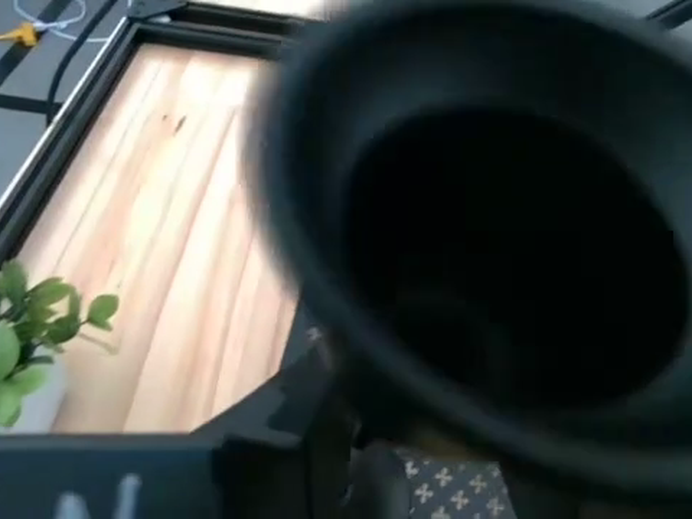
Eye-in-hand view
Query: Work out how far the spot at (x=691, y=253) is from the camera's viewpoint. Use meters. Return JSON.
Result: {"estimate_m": 0.076}
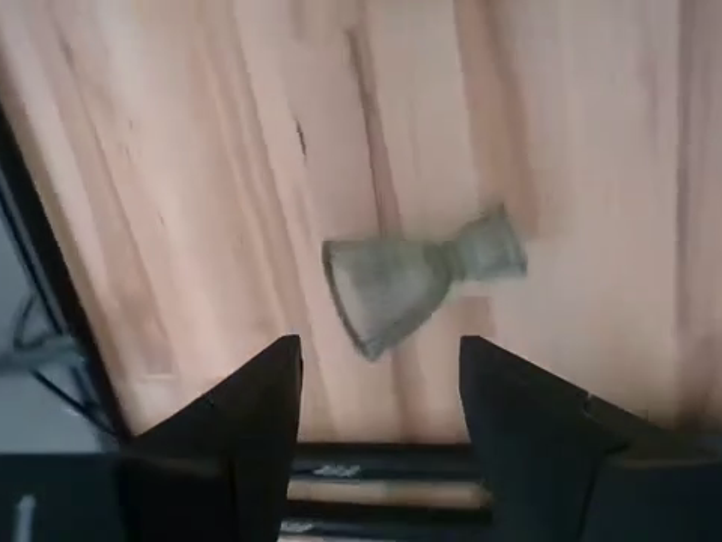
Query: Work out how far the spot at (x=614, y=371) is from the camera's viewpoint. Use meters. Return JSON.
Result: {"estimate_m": 0.272}
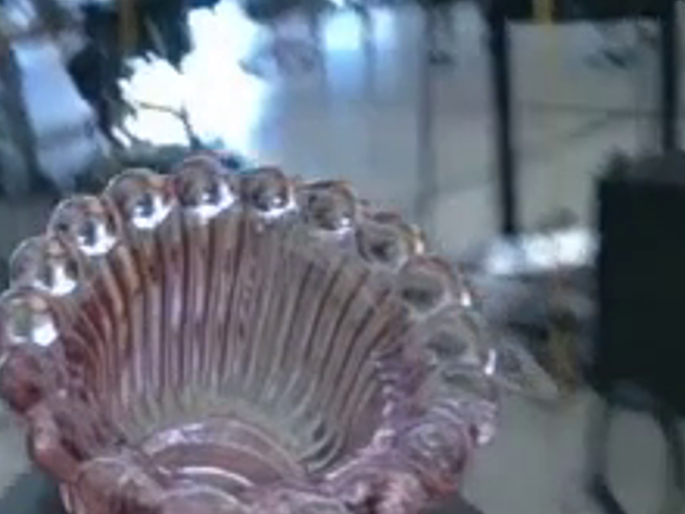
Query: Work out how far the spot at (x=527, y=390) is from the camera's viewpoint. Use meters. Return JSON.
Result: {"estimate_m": 2.703}
